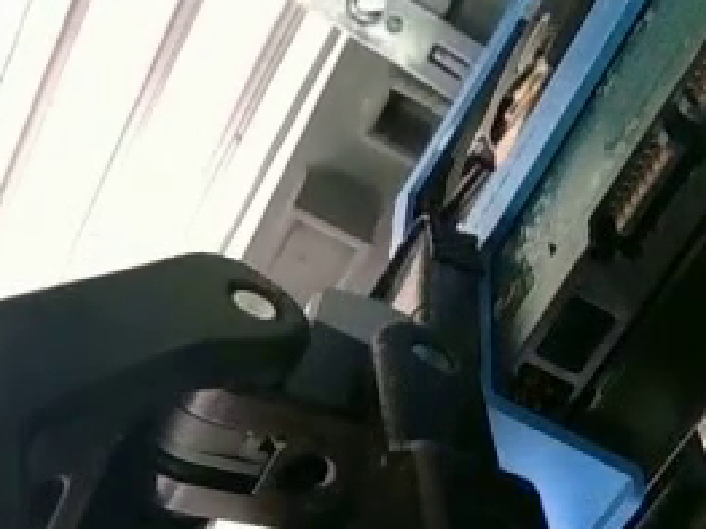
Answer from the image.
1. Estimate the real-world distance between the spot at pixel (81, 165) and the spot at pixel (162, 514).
I get 43cm.
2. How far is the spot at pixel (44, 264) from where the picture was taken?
I'd say 54cm.
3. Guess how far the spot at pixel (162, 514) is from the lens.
Roughly 11cm from the viewpoint.
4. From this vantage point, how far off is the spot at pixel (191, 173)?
That's 51cm.
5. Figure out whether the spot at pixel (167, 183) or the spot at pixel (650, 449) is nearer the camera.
The spot at pixel (650, 449), I think.
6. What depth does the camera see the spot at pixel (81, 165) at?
Its depth is about 52cm.
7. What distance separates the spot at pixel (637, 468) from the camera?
About 13cm from the camera.
